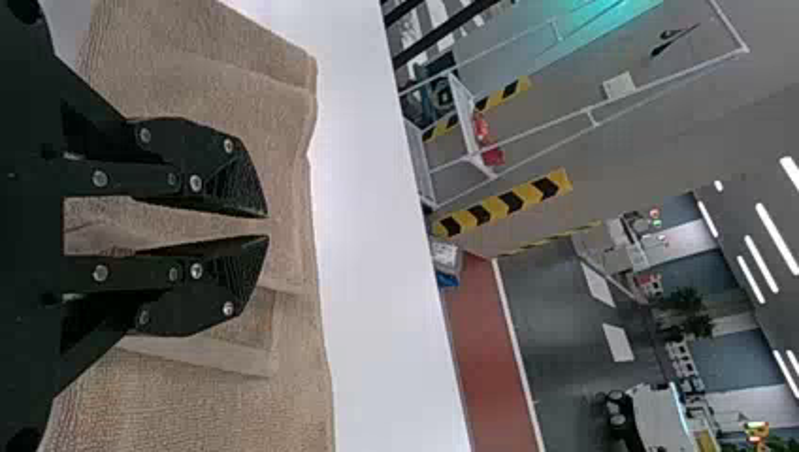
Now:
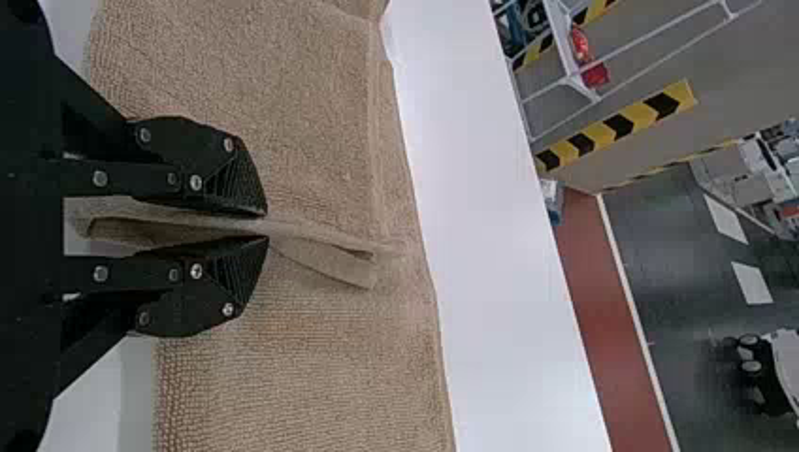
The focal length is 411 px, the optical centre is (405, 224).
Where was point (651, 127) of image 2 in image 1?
[537, 205]
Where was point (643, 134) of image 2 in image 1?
[531, 211]
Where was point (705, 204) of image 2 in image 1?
[582, 271]
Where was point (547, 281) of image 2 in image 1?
[436, 367]
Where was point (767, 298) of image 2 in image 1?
[630, 356]
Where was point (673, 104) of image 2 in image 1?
[554, 188]
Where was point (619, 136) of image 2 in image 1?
[511, 210]
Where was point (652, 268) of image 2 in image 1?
[538, 329]
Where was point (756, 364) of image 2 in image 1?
[621, 418]
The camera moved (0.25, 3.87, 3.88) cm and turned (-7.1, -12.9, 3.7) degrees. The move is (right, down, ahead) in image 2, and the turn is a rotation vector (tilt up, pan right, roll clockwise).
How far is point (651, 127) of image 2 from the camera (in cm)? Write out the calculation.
Match in image 1: (537, 205)
Lens distortion: small
Corrected for the turn = (537, 205) rotated by (7.1, 12.9, -3.7) degrees = (649, 135)
Disparity in y = 135 - 127 = 8 px, too small to triangulate
Depth by eye: about 192.9 cm
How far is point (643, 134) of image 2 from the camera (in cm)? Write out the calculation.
Match in image 1: (531, 211)
Lens distortion: small
Corrected for the turn = (531, 211) rotated by (7.1, 12.9, -3.7) degrees = (641, 143)
Disparity in y = 143 - 134 = 9 px, too small to triangulate
Depth by eye: about 198.8 cm
